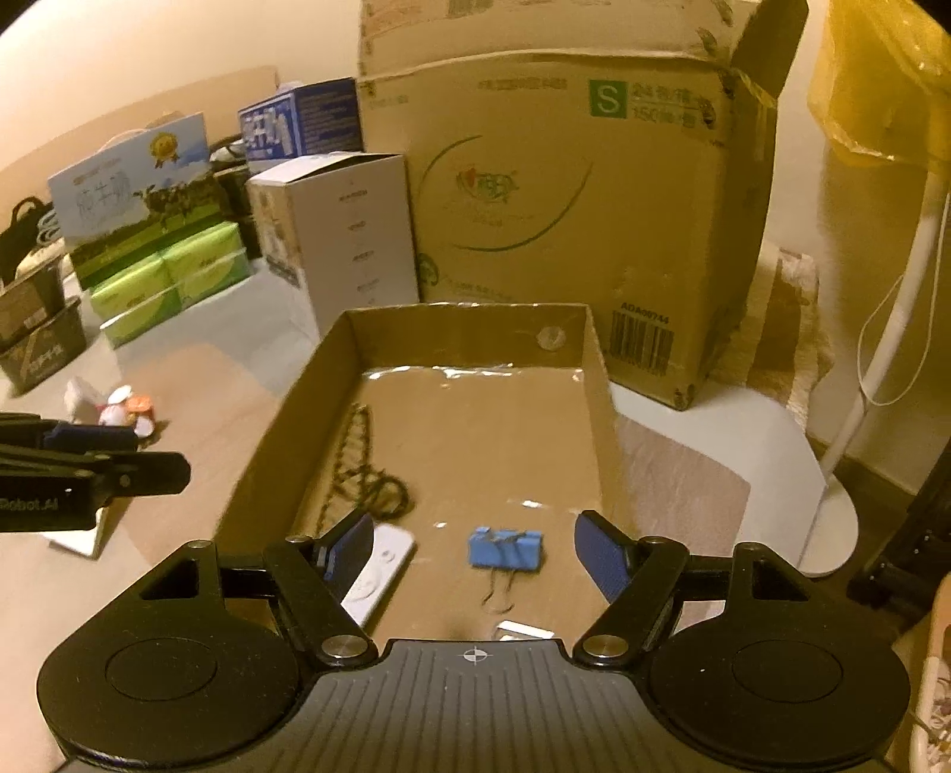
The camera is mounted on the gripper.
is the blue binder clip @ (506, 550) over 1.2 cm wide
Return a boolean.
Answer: true
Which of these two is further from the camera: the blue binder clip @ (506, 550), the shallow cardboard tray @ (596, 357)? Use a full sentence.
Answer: Of the blue binder clip @ (506, 550) and the shallow cardboard tray @ (596, 357), the one sitting further away is the shallow cardboard tray.
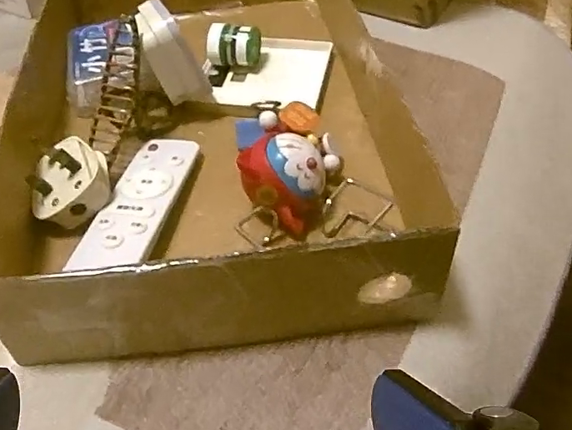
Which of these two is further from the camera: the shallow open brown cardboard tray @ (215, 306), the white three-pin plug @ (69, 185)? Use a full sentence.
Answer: Of the shallow open brown cardboard tray @ (215, 306) and the white three-pin plug @ (69, 185), the one sitting further away is the white three-pin plug.
